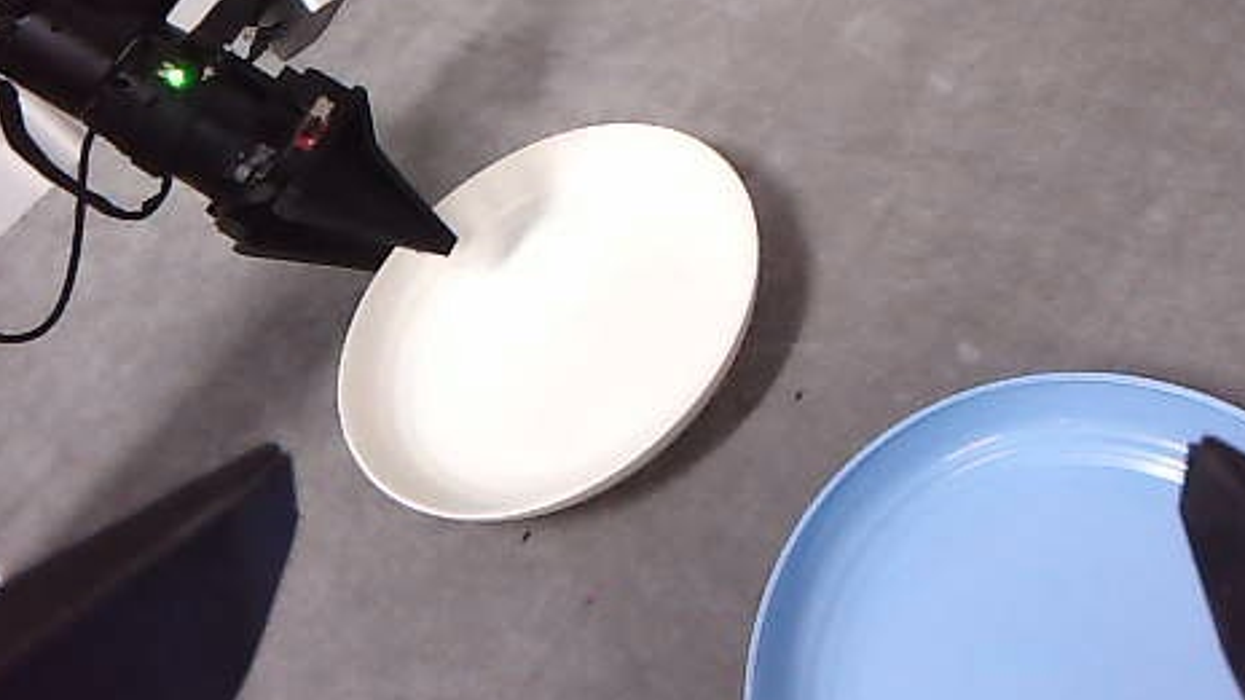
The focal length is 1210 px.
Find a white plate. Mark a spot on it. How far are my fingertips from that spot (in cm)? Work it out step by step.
Where the fingertips would meet: at (747, 479), depth ≈ 12.3 cm
White plate: at (521, 366), depth ≈ 53.2 cm
Forward = object depth - fingertip depth = 53.2 - 12.3 = 40.9 cm
Right of the fingertips ≈ -9.6 cm
Down from the fingertips ≈ 4.8 cm
Straight-line distance = √(forward² + right² + down²) = √(40.9² + (-9.6)² + 4.8²) = 42.3 cm
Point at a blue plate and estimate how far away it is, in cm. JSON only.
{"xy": [988, 655], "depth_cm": 38.2}
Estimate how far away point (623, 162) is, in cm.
57.4
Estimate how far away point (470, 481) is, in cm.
49.2
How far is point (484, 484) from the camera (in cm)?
48.7
